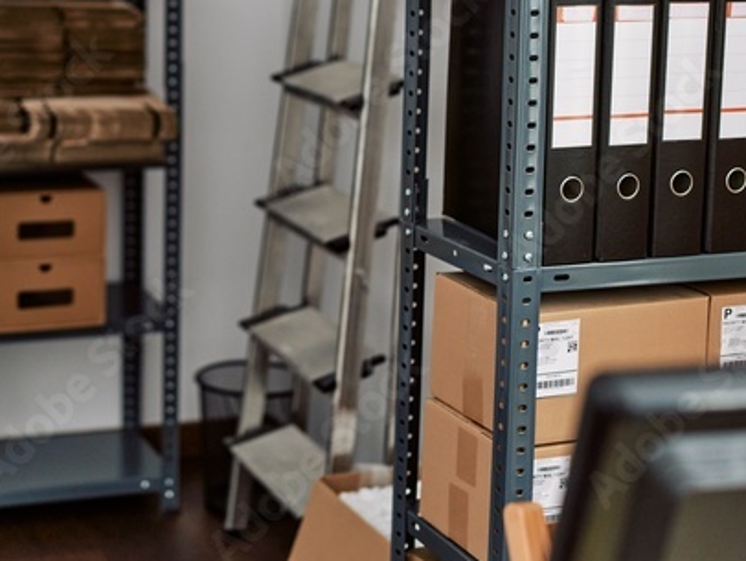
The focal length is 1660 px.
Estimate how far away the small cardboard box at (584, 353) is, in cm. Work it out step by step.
Edge pixels: (429, 342), (707, 361)
Actual size ≈ 35.5 cm
Apparent size = sqrt((707 - 429)^2 + (361 - 342)^2) = 279 px
Distance = focal length * actual size / apparent size = 1660 * 35.5 / 279 = 211.2 cm
